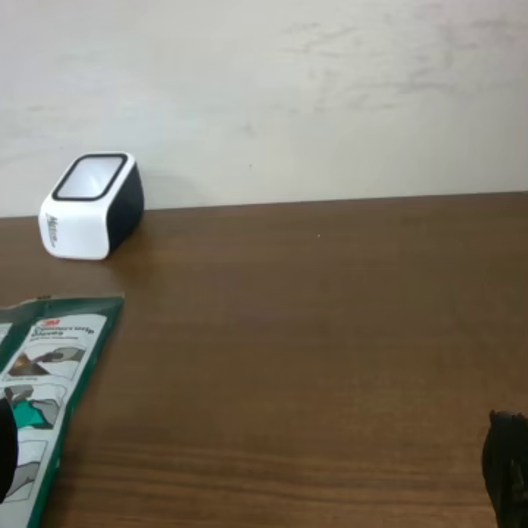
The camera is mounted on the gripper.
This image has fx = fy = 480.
How far away from the fingertips is the packet at x=22, y=360 (m)? Reply in plain English.
=> Looks like 0.32 metres.
